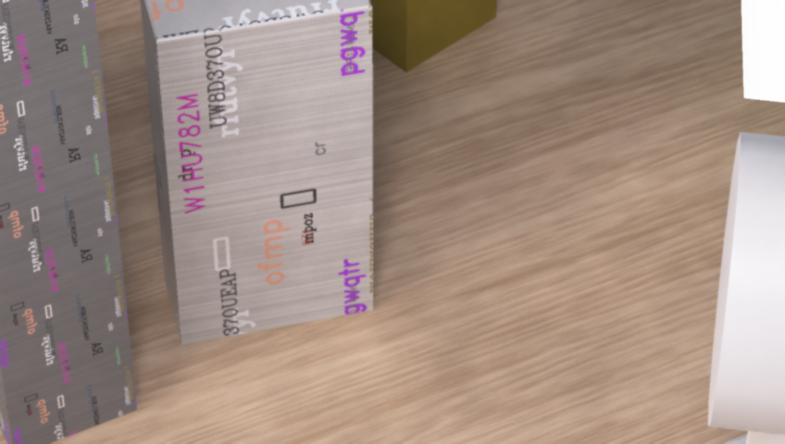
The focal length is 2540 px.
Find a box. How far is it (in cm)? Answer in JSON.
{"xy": [262, 160], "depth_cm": 105.5}
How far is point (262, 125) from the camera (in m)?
1.041
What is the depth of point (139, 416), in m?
1.094
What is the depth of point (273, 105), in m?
1.035
